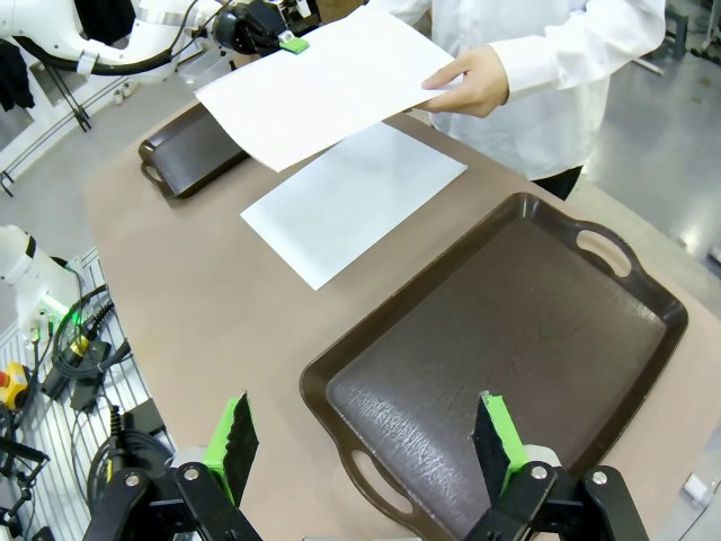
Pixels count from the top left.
**What's the depth to point (436, 503)? (Unit: mm)**
Its depth is about 346 mm.

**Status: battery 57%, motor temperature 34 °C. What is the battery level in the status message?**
57%

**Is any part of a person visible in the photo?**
Yes, a person's hand and white-clothed upper body can be seen.

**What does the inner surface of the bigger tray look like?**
It is dark brown with a slightly rough, grained look and some shine.

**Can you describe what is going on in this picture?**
A person in a white top and a robot arm are both at a white sheet above a tan table, with another pale sheet lying below it. Two dark brown trays rest on the table, and green and black gripper fingers show at the bottom edge. Cables and other equipment sit on a ridged metal surface to the left.

